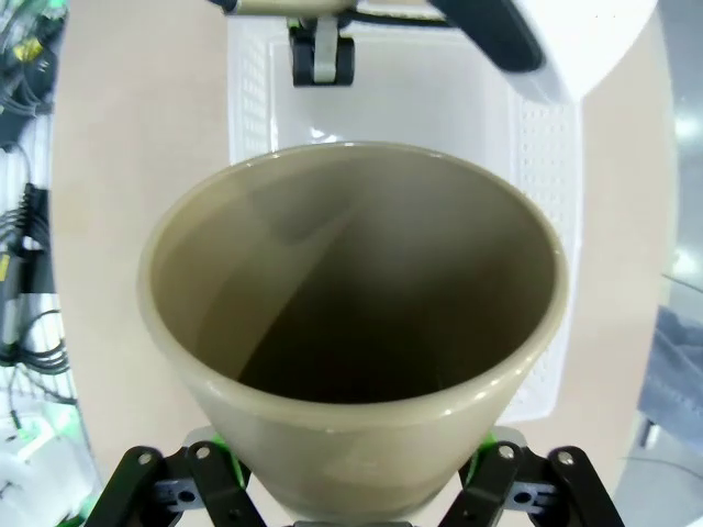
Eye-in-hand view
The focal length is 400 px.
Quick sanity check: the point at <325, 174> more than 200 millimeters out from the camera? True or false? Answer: false
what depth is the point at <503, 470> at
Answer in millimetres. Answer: 86 millimeters
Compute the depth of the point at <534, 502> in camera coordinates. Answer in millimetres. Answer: 87 millimeters
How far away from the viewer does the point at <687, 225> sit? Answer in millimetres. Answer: 1222 millimeters
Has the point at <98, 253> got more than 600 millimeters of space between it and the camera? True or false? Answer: false
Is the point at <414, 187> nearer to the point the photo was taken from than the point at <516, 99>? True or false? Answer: true
